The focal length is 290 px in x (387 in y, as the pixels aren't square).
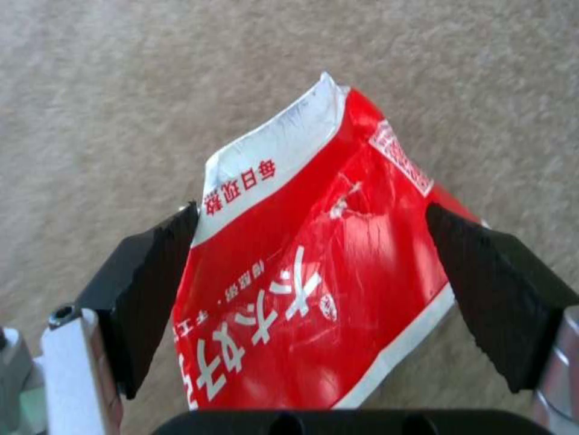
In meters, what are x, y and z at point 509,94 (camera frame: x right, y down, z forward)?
(0.118, -0.049, 0.158)

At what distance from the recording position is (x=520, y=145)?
0.487 ft

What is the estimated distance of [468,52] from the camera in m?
0.17

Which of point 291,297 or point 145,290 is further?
point 291,297

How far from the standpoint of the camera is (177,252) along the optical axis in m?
0.11

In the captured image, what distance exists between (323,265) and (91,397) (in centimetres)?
8.8

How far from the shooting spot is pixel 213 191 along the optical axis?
0.14 metres

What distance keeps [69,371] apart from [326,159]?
109mm

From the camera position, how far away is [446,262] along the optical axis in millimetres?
111

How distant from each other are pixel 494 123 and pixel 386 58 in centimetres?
6.5

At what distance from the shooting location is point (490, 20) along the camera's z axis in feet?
0.57

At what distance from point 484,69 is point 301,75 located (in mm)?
106

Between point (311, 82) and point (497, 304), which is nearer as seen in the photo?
point (497, 304)

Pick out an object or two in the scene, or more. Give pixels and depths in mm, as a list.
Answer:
- red wrapper [314, 284]: 126 mm

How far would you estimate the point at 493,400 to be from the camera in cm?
12.1

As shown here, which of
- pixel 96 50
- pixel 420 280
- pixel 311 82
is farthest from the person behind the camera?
pixel 96 50

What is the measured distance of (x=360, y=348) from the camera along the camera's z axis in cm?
11.6

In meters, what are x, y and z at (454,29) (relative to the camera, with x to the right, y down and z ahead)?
(0.099, -0.084, 0.176)
